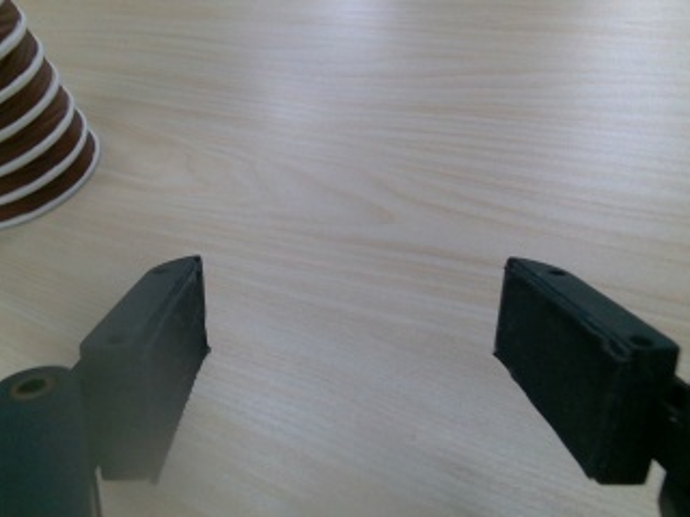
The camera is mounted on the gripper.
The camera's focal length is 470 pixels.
- How far is pixel (359, 354) from where the picture was taken, in inches?
- Close to 6.7 in.
- how far apart pixel (359, 354) and pixel (667, 326)
Report lengths in inches.
- approx 4.1 in
- Estimate the distance between the camera and pixel (270, 397). Report lengths in inches.
- Looks like 6.3 in.
